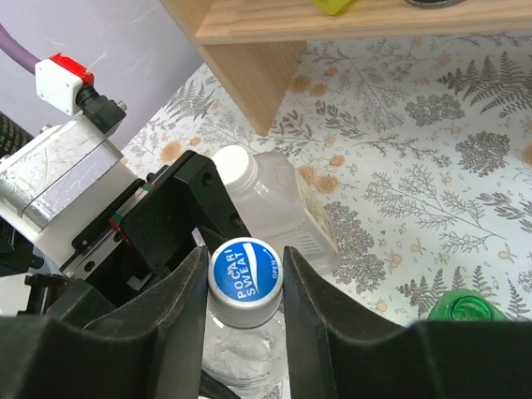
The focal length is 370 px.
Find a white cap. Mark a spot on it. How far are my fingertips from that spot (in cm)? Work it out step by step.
Where the fingertips would meet: at (246, 255), depth ≈ 14.9 cm
White cap: at (244, 269), depth ≈ 13.1 cm
Ahead = object depth - fingertip depth = 13.1 - 14.9 = -1.8 cm
Right of the fingertips ≈ -0.1 cm
Down from the fingertips ≈ 0.2 cm
Straight-line distance = √(ahead² + right² + down²) = √((-1.8)² + (-0.1)² + 0.2²) = 1.8 cm
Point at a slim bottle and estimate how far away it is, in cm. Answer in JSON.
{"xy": [282, 213], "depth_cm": 32.9}
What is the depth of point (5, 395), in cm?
3.0
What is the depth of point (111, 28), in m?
0.659
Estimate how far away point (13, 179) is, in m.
0.130
